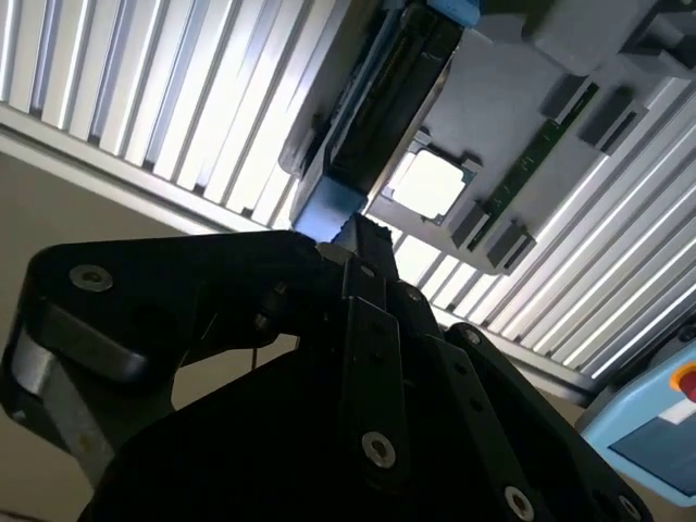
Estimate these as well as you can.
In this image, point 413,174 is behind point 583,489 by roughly 23 centimeters.
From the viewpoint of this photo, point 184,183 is 33 centimeters away.
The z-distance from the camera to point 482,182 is 32 centimeters.
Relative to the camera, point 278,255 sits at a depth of 10 centimeters.
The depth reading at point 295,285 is 10 centimeters.
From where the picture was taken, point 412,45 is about 15 centimeters away.
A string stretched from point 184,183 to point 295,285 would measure 26 centimeters.
